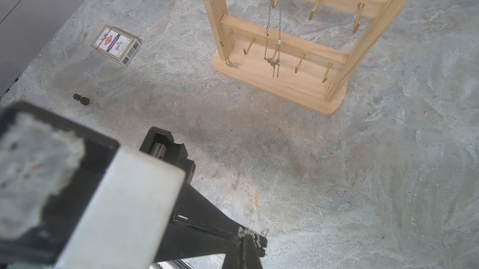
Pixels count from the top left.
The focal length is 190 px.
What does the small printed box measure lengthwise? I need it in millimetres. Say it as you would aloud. ninety-four millimetres
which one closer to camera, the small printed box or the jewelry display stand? the jewelry display stand
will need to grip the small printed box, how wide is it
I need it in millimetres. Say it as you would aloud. sixty-three millimetres
